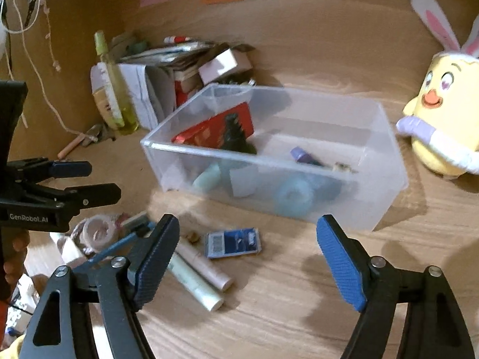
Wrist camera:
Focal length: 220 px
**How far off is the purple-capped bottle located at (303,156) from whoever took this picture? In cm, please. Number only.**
25.6

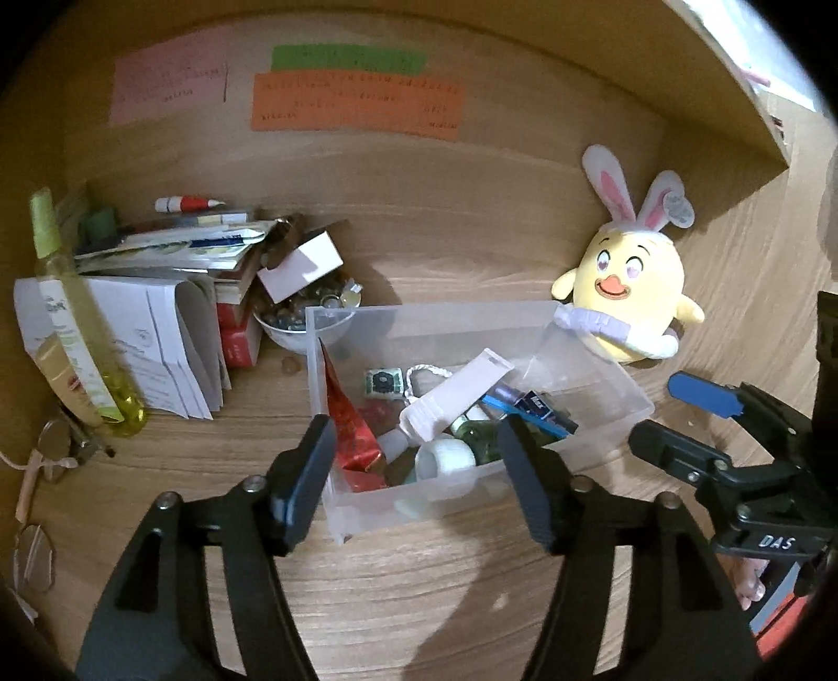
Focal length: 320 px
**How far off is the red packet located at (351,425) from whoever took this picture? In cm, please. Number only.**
19.1

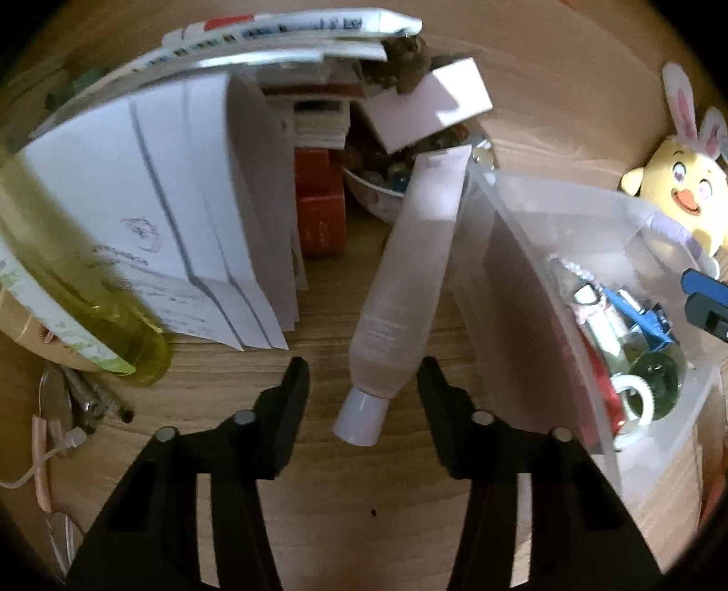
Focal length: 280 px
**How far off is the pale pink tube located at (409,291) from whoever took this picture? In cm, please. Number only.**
10.5

